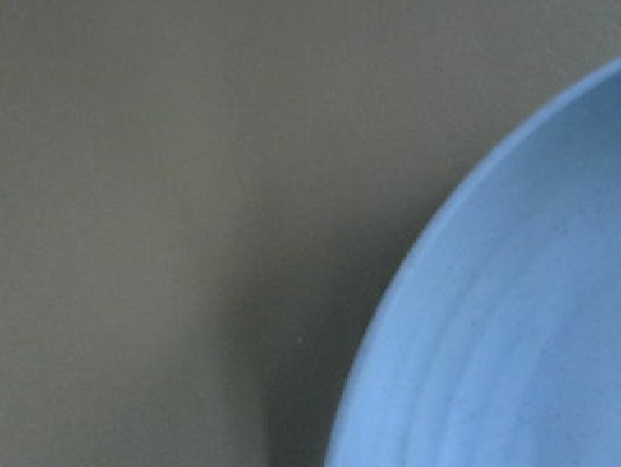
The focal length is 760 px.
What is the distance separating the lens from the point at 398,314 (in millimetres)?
154

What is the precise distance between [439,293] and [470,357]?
0.066 ft

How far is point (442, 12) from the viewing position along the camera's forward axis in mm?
174

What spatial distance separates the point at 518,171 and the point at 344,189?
0.04 metres

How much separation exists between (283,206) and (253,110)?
2.2cm

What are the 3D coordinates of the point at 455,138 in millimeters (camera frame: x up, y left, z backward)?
(22, -34, -176)

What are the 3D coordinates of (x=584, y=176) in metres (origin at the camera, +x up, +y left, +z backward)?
(0.012, -0.060, -0.166)

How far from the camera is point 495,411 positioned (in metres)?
0.17

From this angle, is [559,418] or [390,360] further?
[559,418]

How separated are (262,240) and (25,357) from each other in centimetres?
5.6

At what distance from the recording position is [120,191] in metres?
0.17

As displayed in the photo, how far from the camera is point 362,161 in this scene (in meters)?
0.17

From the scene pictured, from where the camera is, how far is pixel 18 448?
0.548 ft

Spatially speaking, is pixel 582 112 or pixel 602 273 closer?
pixel 582 112

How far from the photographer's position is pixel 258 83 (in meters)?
0.17

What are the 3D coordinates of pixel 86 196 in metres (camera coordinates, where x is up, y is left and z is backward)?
(0.008, 0.048, -0.167)

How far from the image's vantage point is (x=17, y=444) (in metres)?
0.17

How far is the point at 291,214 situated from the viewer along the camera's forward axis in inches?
6.76

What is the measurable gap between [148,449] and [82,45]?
3.49 inches

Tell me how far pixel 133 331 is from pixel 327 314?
1.67 inches
